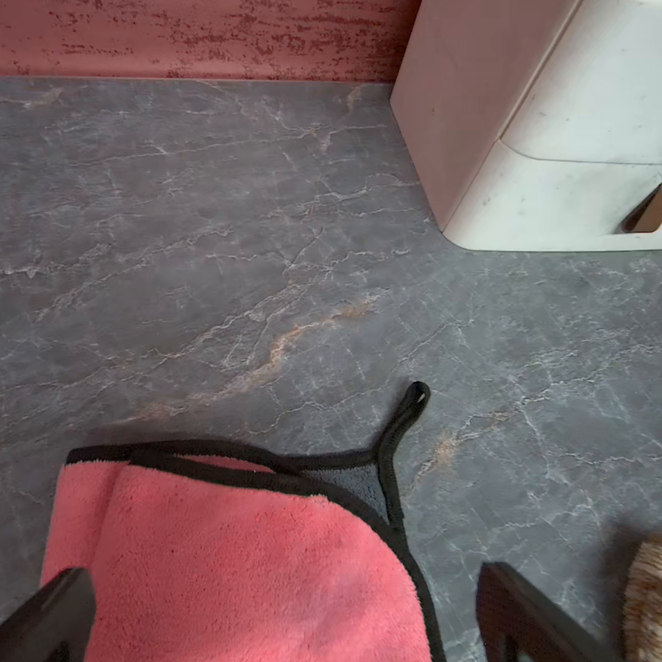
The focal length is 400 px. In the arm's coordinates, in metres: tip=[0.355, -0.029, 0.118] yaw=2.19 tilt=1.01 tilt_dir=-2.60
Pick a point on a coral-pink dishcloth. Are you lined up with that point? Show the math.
Coral-pink dishcloth: at (259, 606)
Spot straight below the gripper: (260, 596)
Gap right in the image ~ 0.000 m
Gap up in the image ~ -0.004 m
Image right, in the arm's axes = (cos(yaw), sin(yaw)) = (cos(2.19), sin(2.19)) = (-0.580, 0.814)
Image up, in the arm's axes = (-sin(yaw), cos(yaw)) = (-0.814, -0.580)
Move = gap right * image right + gap up * image up = 0.000 * (-0.580, 0.814) + (-0.004) * (-0.814, -0.580) = (0.003, 0.002) m
Goal = tip + move = (0.355, -0.029) + (0.003, 0.002) = (0.358, -0.027) m
Distance to move = sqrt(0.003**2 + 0.002**2) = 0.004 m
Lined up (within 0.02 m)? 0.004 < 0.02, so yes
